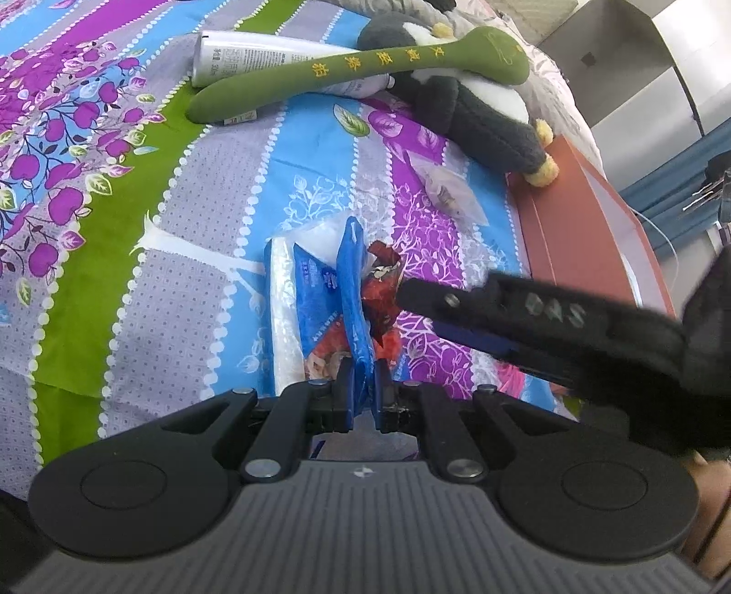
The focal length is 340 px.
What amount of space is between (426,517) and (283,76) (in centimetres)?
31.8

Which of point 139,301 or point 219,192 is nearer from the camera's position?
point 139,301

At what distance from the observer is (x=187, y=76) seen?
0.840 ft

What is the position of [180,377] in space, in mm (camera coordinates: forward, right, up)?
(163, -101, -49)

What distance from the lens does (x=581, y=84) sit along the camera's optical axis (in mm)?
1606

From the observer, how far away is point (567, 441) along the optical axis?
62 mm

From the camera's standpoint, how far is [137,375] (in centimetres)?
15.2

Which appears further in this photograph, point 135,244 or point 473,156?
point 473,156

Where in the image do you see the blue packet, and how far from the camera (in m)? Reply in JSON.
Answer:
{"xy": [352, 293], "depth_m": 0.157}

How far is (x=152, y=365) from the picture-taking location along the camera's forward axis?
6.19 inches

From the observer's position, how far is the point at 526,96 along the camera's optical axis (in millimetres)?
598

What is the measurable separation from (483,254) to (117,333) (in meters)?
0.322

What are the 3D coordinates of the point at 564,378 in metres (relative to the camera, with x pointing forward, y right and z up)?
(0.116, 0.079, -0.036)

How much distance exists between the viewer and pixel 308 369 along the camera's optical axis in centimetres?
15.5

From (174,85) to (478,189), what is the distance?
373mm

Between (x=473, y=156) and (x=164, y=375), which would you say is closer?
(x=164, y=375)

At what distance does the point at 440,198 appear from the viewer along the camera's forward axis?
0.332 metres

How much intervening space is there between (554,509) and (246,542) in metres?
0.051
